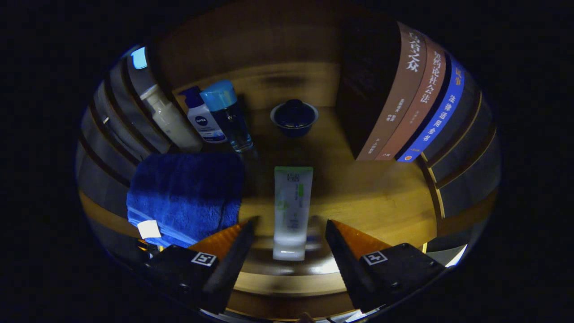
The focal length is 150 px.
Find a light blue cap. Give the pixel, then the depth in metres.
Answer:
(221,94), 0.138 metres

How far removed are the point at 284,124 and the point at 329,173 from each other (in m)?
0.106

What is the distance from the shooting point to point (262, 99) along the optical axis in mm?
284

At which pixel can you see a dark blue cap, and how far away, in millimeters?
(193, 96), 158 millimeters

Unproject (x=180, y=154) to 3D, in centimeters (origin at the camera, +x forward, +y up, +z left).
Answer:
(17.4, 2.3, 16.5)

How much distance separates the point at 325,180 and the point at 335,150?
66 millimetres

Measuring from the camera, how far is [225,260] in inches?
2.70

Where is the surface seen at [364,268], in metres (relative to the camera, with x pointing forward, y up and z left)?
(0.056, -0.066, -0.042)

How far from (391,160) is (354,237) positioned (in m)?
0.188

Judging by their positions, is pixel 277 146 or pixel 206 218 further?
pixel 277 146

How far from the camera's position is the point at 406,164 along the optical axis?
0.208m

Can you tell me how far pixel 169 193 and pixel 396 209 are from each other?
31.9 centimetres

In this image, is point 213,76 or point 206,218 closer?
point 206,218

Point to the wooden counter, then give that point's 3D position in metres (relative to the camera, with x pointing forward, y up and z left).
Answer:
[381,197], at (0.184, -0.051, -0.135)

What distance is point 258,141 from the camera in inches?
10.06

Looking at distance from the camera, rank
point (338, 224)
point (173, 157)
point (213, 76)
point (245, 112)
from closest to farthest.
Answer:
point (338, 224)
point (173, 157)
point (213, 76)
point (245, 112)

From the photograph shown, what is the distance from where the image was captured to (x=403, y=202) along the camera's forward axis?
17.3 cm

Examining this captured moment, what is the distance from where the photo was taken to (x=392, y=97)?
0.323 feet

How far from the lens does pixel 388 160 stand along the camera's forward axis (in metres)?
0.214

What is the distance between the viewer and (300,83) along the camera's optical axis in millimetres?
246
